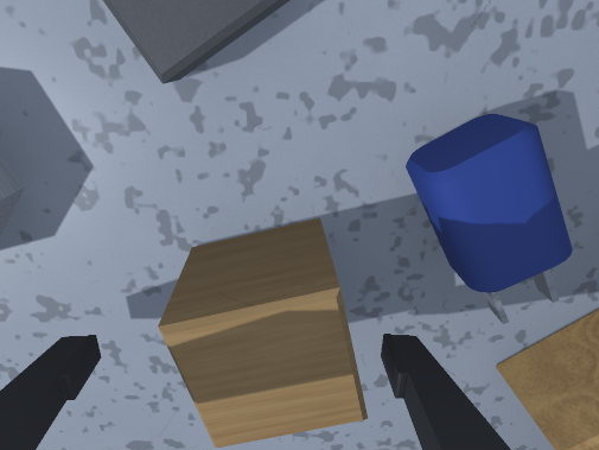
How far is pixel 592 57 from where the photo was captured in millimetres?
86

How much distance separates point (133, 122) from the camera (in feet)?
0.28

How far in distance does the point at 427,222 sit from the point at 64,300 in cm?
10.1

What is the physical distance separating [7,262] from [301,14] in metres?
0.10

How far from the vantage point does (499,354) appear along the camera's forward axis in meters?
0.12

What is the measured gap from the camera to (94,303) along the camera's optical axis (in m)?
0.10

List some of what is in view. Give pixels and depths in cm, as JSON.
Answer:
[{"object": "plug", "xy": [492, 206], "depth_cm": 7.6}, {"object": "block", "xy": [263, 336], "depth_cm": 6.9}]

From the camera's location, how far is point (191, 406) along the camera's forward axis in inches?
4.79

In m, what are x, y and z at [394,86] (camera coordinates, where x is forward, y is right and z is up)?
(0.085, 0.021, 0.031)

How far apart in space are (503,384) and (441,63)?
0.337ft

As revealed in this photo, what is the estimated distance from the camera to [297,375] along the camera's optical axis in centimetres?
7.3

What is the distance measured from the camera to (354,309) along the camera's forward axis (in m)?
0.11

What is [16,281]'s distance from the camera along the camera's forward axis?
3.91 inches

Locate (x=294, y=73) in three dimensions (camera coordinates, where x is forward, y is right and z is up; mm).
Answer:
(83, -1, 33)
